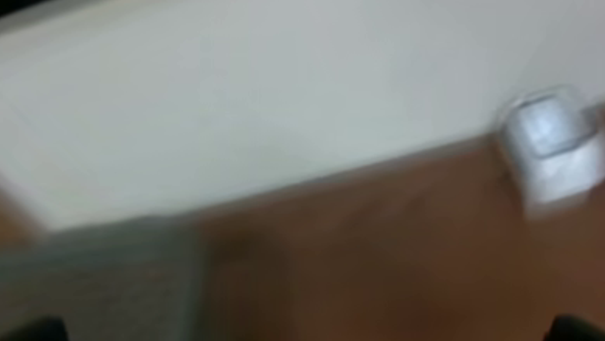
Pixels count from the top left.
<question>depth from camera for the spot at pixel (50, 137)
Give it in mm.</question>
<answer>712 mm</answer>
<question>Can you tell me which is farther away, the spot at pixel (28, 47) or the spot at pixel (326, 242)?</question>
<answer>the spot at pixel (326, 242)</answer>
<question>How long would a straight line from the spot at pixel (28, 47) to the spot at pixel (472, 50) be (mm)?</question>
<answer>561 mm</answer>
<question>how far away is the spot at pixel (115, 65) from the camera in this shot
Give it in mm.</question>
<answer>640 mm</answer>
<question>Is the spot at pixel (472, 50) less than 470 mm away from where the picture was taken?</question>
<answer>nope</answer>
